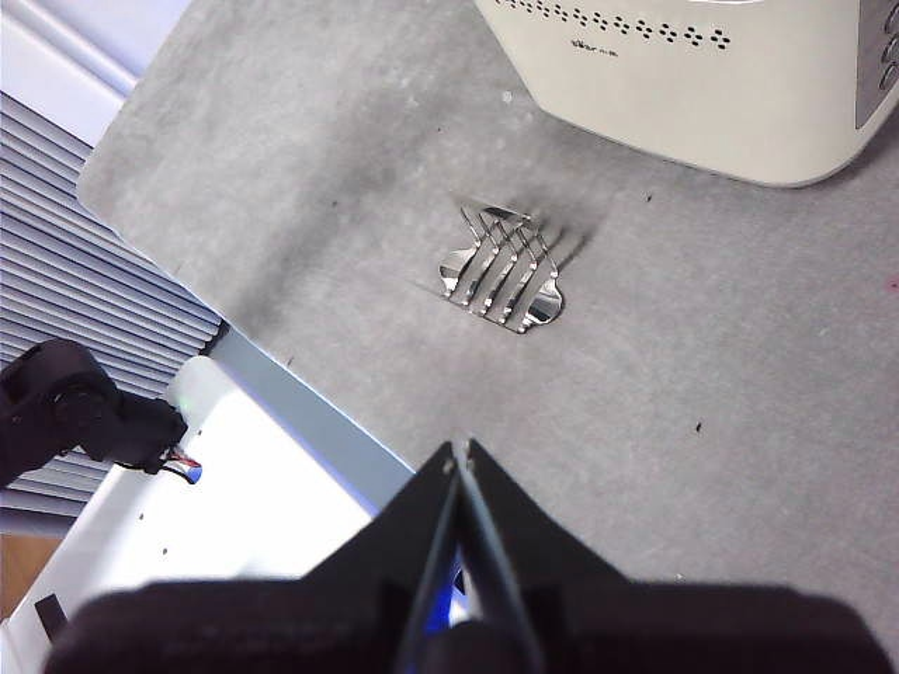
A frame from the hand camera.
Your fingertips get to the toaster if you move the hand 15.1 centimeters right, 7.0 centimeters up and 23.1 centimeters forward.
